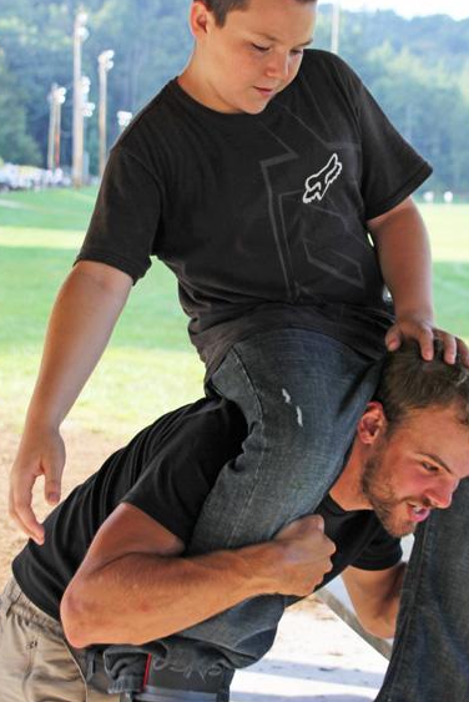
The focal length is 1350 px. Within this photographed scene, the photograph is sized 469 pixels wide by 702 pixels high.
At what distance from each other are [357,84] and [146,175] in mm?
478

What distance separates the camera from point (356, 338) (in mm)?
2300

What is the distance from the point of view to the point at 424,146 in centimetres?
702

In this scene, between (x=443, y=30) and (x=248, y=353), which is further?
(x=443, y=30)

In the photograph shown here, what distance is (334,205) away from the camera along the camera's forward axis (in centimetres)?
235

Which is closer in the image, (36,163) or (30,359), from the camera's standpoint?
(36,163)

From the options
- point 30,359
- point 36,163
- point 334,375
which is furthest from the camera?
point 30,359

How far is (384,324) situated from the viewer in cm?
239

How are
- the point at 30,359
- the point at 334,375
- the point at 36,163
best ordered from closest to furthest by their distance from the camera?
1. the point at 334,375
2. the point at 36,163
3. the point at 30,359

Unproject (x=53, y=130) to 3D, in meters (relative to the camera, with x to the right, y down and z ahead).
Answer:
(-0.84, -1.03, 6.36)

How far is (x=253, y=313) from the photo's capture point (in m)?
2.24

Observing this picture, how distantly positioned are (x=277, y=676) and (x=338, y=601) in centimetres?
170

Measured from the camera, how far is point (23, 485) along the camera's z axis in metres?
2.13

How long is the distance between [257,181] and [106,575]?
0.73 m

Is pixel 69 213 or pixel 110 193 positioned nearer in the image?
pixel 110 193

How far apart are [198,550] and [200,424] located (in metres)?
0.24

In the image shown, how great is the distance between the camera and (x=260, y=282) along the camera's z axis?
227cm

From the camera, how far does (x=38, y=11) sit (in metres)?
6.46

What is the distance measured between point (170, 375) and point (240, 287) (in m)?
5.52

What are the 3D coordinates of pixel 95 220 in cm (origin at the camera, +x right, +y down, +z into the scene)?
(-23, -22, 230)

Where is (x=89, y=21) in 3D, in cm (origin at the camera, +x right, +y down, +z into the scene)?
(-69, -157, 653)

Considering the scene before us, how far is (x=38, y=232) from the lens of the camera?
23.4 ft

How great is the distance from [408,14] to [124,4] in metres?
1.47
